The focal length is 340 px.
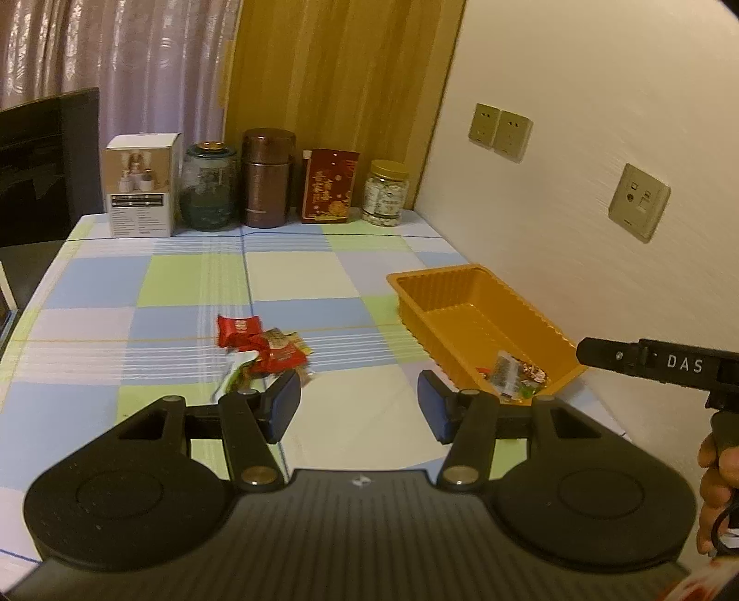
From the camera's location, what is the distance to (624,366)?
0.167m

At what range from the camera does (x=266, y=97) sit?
62.5 cm

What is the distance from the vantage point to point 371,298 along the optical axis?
55.9cm

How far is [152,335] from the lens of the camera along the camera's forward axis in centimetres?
39.7

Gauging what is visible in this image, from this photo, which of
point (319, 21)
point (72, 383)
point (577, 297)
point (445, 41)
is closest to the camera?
point (72, 383)

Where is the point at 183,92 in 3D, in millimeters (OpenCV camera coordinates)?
(-736, -840, 1139)

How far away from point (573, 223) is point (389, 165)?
17.08 inches

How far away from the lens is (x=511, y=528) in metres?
0.044

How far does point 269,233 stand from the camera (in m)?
0.678

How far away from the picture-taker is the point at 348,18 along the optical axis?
567 mm

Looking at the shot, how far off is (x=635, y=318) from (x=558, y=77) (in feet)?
1.389

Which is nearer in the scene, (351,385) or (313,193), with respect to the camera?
(351,385)

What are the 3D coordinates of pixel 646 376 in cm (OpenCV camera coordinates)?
(16.1, 4.7, 14.0)

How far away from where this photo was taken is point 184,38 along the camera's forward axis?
99.5cm

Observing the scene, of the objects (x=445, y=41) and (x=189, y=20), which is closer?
(x=445, y=41)

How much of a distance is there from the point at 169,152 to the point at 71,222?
0.422m

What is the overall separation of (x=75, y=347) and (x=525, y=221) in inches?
29.59

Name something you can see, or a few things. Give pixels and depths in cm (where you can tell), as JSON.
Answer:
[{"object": "brown canister", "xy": [268, 178], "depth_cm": 64.0}, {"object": "red box", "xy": [329, 184], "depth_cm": 69.9}, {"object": "orange plastic tray", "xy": [434, 276], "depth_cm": 53.1}, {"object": "black chair", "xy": [46, 162]}, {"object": "yellow-lidded jar", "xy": [386, 193], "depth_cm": 75.3}, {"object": "white box", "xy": [138, 189], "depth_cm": 51.9}]
